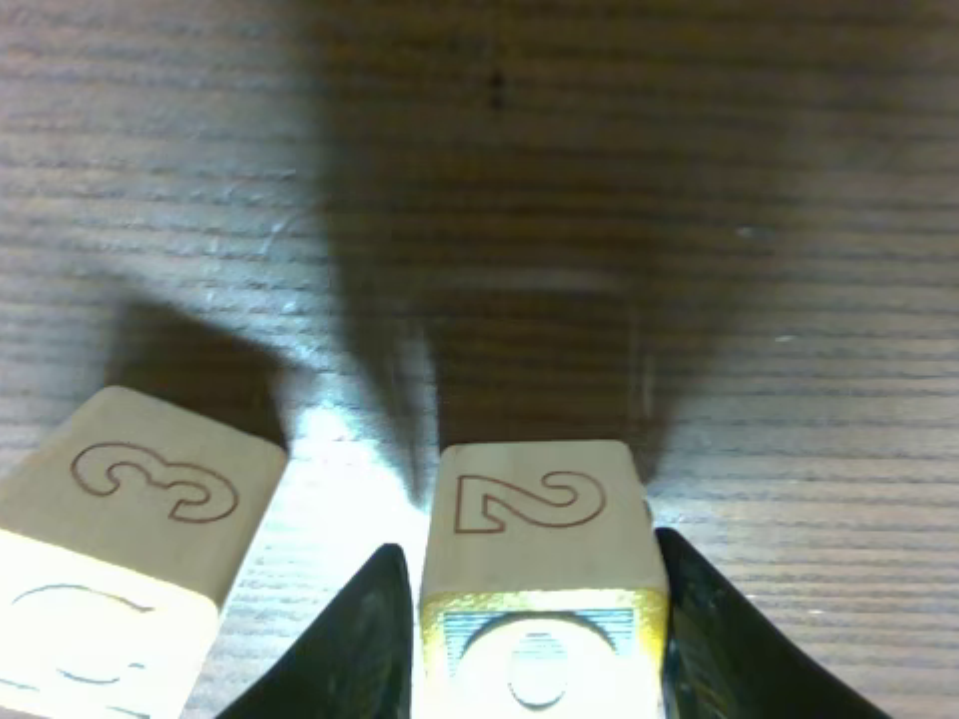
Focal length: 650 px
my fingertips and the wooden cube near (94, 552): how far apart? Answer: Approximately 2.1 inches.
